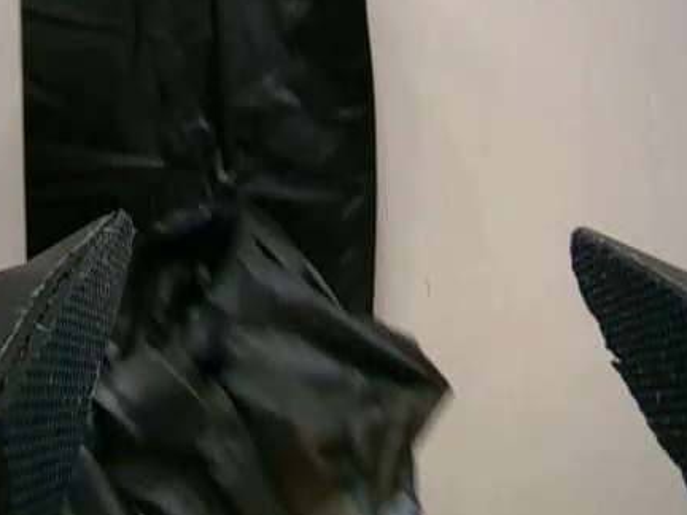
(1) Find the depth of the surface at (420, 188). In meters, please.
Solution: ~0.503 meters.
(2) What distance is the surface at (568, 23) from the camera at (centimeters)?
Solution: ~48.6 centimeters.
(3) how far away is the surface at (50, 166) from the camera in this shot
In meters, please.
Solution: ~0.418 meters.
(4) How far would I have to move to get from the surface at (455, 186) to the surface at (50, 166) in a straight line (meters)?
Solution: ~0.368 meters.
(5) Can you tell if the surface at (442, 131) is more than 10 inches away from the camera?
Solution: Yes.
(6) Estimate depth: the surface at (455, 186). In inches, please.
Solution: ~19.8 inches.
